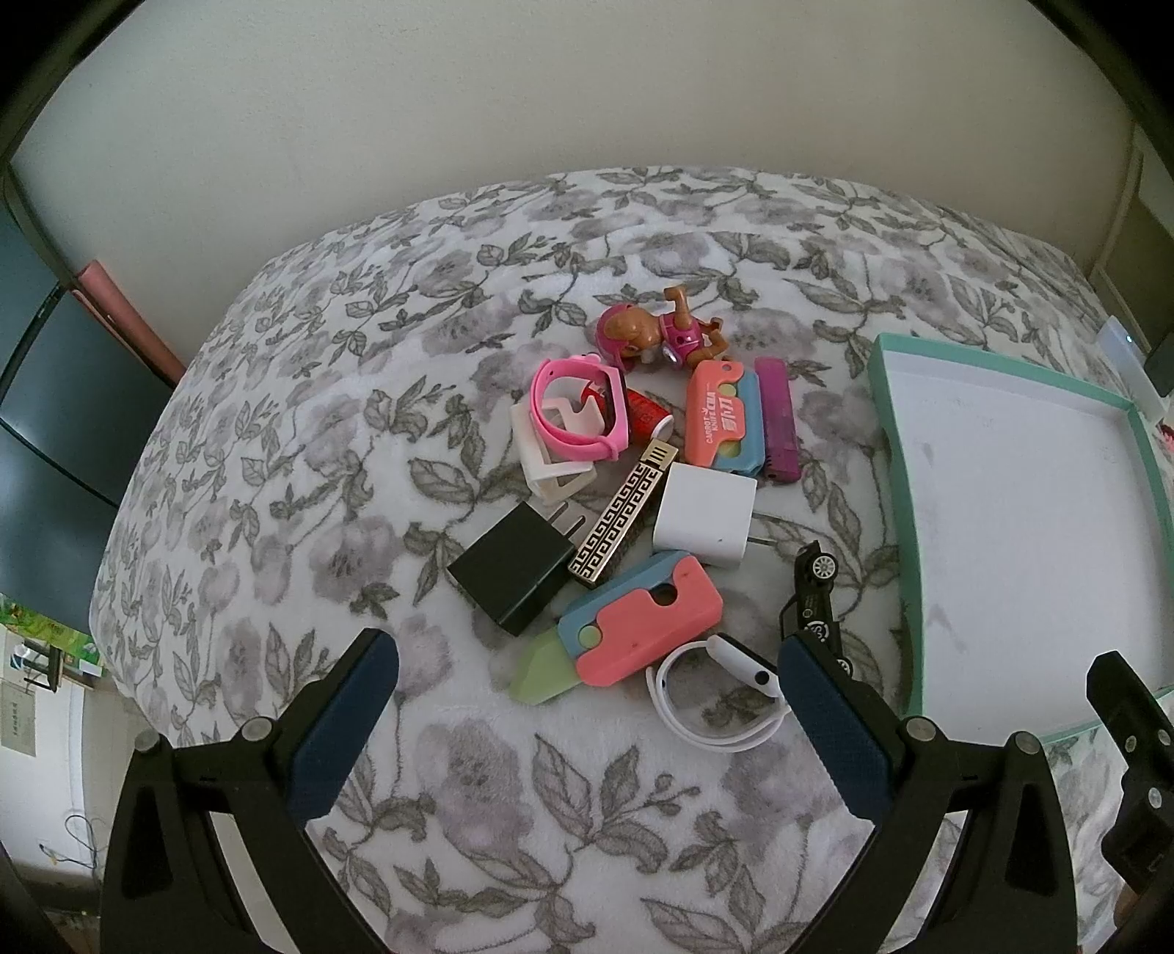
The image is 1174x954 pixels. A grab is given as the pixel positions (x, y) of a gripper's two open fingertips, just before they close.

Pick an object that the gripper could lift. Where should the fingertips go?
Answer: [[502, 454], [658, 418]]

